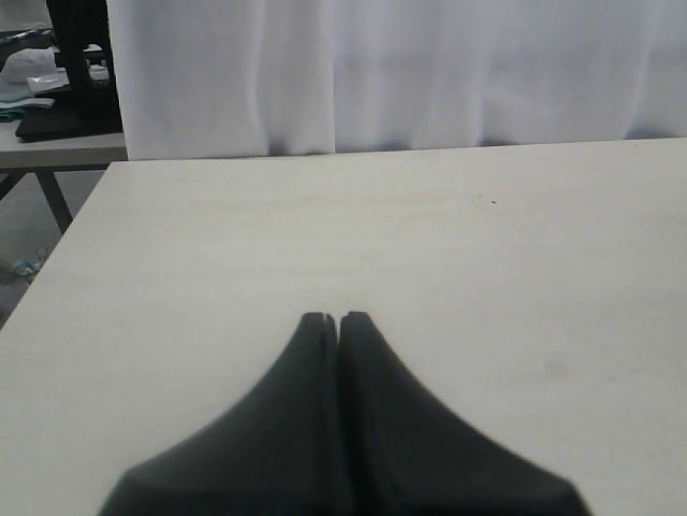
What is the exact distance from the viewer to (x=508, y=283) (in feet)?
1.50

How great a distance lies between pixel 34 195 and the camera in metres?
1.96

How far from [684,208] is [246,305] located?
468 millimetres

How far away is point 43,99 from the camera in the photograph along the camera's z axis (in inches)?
32.50

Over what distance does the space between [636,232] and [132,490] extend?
0.57 m

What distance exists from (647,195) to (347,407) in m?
0.60

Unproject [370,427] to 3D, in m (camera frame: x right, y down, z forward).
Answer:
(0.004, 0.025, 0.070)

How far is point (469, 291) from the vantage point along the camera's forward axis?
0.45 m

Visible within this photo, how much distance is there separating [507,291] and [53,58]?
90.2cm

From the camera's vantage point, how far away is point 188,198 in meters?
0.59

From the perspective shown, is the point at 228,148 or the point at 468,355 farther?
the point at 228,148

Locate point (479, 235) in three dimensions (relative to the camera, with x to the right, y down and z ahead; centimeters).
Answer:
(13.6, 0.2, 52.2)

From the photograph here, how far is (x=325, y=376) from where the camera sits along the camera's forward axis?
3.38 inches

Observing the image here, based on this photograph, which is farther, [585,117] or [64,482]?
[585,117]

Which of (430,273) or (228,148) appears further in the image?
(228,148)

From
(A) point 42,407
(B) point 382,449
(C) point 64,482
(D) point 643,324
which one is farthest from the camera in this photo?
(D) point 643,324

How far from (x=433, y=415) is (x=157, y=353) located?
0.35 metres

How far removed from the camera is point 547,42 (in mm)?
649

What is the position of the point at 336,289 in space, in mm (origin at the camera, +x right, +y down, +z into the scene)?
(-4, 47, 452)

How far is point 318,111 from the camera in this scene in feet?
2.16

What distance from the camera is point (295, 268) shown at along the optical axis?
48.0 centimetres

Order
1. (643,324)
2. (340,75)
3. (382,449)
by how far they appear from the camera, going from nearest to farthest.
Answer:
(382,449)
(643,324)
(340,75)

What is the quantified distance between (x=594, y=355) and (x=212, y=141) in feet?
1.63
